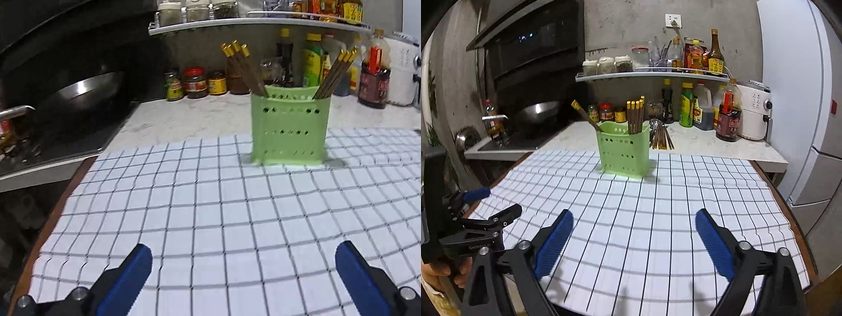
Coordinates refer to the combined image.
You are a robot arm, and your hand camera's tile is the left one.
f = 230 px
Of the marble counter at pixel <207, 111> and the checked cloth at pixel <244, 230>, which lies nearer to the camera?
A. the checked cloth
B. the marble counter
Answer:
A. the checked cloth
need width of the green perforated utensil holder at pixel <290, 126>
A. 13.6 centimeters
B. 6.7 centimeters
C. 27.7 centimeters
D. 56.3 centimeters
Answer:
A. 13.6 centimeters
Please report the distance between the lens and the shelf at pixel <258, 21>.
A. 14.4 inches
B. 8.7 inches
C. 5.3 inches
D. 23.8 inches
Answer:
D. 23.8 inches
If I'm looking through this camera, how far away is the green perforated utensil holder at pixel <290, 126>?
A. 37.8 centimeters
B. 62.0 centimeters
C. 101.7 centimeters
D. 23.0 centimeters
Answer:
A. 37.8 centimeters
